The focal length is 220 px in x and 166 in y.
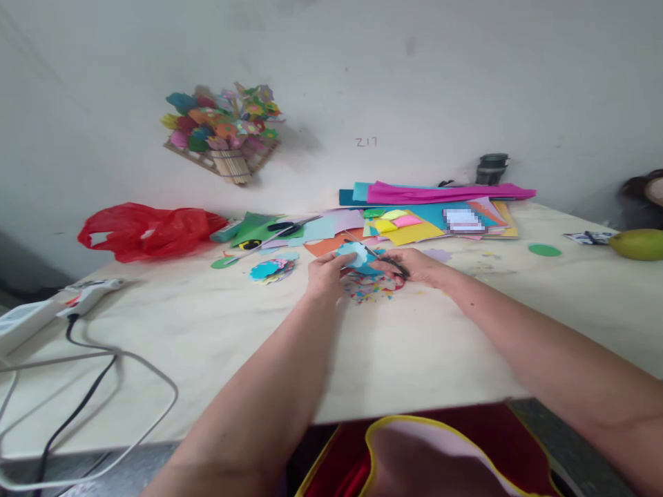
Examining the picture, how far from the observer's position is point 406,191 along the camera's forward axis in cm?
68.0

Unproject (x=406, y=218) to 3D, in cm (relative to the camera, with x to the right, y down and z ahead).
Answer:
(20.2, -10.6, 56.4)

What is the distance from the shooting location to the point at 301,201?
30.66 inches

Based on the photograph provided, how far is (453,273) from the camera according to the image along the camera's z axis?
10.63 inches

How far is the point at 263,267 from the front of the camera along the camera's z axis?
1.534 feet

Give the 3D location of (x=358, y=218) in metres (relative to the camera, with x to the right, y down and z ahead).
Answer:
(0.079, -0.114, 0.622)

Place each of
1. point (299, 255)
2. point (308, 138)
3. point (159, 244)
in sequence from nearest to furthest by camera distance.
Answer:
point (299, 255)
point (159, 244)
point (308, 138)

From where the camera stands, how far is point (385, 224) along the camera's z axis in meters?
0.546

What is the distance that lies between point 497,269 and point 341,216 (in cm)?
43.6

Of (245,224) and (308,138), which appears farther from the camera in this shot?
(245,224)

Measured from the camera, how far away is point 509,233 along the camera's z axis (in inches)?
17.19

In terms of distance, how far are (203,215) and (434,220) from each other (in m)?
0.631

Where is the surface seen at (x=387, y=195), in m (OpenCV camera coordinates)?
(0.184, -0.230, 0.687)

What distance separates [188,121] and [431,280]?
0.739m

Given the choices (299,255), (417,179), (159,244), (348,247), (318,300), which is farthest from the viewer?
(417,179)

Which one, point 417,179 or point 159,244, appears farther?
point 417,179

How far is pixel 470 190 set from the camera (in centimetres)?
65.3

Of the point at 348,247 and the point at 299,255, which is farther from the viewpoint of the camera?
the point at 299,255

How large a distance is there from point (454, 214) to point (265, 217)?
610 millimetres

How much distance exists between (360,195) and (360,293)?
49.3 centimetres

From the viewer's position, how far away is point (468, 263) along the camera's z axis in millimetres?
388

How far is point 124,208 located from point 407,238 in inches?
28.62

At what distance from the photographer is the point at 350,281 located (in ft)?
1.306
